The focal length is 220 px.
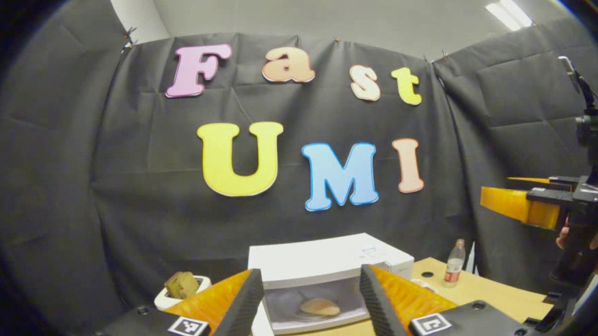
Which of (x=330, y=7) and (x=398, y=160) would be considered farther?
(x=330, y=7)

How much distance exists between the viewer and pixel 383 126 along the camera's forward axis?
3.241 feet

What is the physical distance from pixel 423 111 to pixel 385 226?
0.757 metres

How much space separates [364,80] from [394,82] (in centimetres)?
19.5

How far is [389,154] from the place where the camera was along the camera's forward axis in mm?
989

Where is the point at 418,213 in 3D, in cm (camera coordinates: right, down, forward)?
(61.4, 26.5, 98.2)

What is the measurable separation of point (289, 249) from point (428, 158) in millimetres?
920

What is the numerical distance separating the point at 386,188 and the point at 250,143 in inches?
25.38

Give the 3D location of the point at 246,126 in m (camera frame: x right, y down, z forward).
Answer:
(-0.214, -0.194, 0.854)

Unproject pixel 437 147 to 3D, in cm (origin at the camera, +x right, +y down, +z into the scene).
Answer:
(76.5, -13.6, 102.9)

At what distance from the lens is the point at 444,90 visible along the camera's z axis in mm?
1048

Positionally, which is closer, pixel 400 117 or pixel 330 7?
pixel 400 117

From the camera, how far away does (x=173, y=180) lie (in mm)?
724

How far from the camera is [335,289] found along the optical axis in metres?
0.587

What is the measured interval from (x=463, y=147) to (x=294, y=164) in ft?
3.037

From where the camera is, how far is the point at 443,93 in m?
1.044

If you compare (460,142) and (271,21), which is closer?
(460,142)

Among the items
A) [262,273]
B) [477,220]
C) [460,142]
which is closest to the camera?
[262,273]

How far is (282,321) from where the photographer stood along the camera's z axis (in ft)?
1.604

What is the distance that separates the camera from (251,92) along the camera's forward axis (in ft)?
2.861

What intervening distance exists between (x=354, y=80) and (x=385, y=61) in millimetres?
293

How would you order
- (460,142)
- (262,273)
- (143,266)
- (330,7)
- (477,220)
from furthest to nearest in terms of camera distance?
(330,7)
(460,142)
(477,220)
(143,266)
(262,273)

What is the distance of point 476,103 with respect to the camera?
0.832m
